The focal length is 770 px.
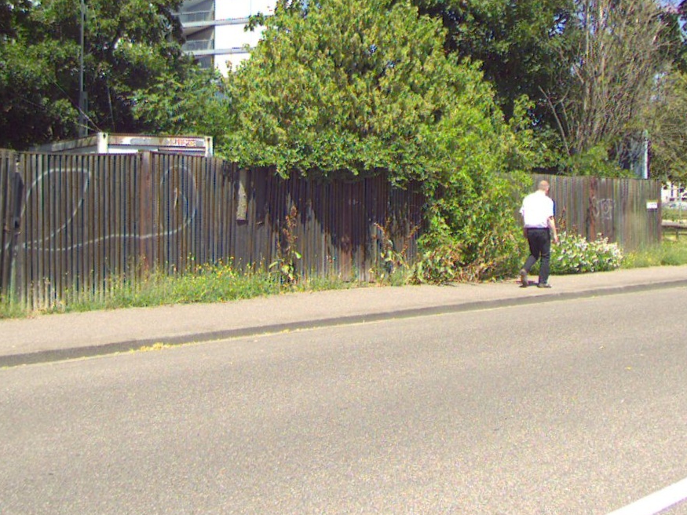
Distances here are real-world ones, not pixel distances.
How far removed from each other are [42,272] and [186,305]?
1.95 m

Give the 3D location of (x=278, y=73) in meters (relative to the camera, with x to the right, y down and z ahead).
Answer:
(-1.65, -4.47, 19.21)

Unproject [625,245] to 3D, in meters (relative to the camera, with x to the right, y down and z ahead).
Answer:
(6.76, -0.33, 19.95)

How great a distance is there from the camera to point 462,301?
464 inches

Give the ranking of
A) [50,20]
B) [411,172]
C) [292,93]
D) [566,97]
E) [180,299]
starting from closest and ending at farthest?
[180,299] → [411,172] → [292,93] → [566,97] → [50,20]

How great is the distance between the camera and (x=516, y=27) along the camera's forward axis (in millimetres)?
20176

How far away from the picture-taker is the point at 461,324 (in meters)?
9.72

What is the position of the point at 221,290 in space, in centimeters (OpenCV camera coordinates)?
(-175, 46, 1100)

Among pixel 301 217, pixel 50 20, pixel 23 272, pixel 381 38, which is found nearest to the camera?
pixel 23 272

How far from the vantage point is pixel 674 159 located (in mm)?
40378

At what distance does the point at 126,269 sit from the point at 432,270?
6009 mm

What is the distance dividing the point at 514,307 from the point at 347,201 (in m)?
3.60

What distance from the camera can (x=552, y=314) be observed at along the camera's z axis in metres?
10.7

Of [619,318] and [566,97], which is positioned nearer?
[619,318]

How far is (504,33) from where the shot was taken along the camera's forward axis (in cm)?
2046

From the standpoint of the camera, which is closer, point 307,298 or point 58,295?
point 58,295

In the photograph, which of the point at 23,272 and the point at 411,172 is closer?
the point at 23,272

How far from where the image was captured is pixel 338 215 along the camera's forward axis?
44.5 ft

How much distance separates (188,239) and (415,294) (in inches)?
137

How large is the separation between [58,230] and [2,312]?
1.40 meters

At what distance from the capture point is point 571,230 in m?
17.8

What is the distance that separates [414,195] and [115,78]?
16.2 m

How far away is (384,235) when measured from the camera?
46.5 ft
